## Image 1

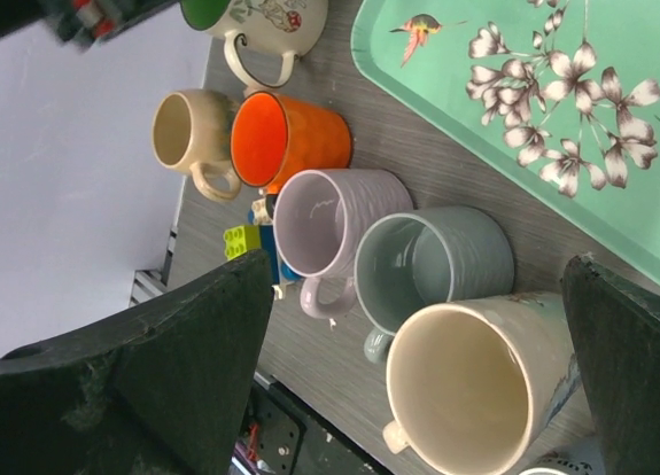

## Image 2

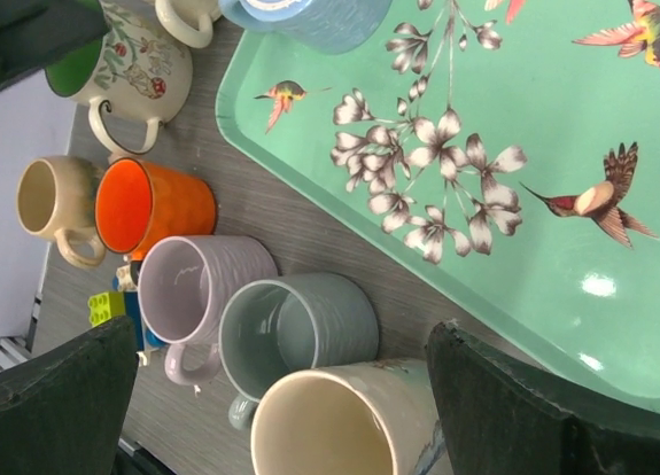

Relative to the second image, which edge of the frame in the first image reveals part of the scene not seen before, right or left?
left
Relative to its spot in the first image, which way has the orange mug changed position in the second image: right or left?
left
